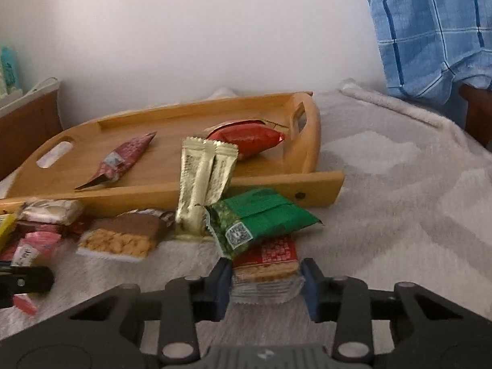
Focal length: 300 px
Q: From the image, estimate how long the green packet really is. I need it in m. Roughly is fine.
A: Approximately 0.05 metres.
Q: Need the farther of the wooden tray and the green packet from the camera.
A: My answer is the wooden tray.
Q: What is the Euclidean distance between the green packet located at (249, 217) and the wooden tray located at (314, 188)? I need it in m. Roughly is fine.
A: roughly 0.06 metres
